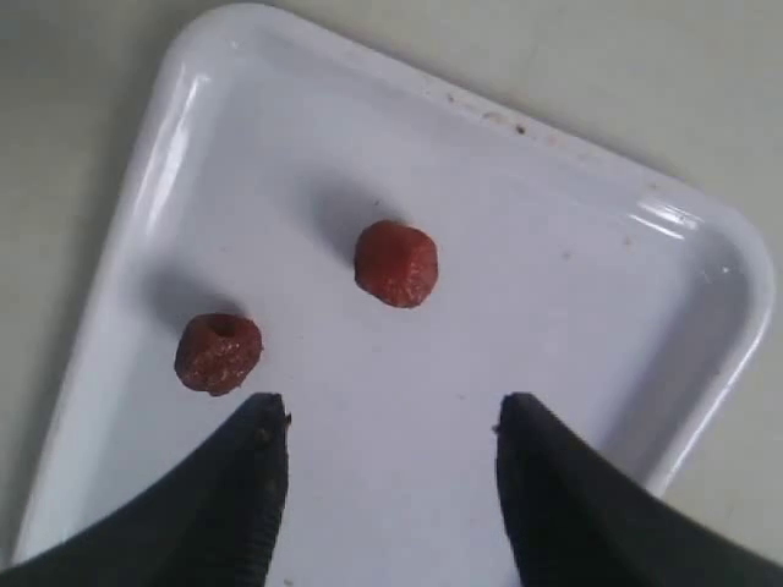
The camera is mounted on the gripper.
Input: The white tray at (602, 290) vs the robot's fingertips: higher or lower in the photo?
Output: In the photo, the white tray at (602, 290) appears higher than the robot's fingertips.
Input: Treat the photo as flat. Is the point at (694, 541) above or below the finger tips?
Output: In the photo, the point at (694, 541) is below the finger tips.
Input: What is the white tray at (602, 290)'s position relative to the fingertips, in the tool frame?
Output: 6.3 cm right, 0.4 cm up and 6.7 cm forward from the fingertips.
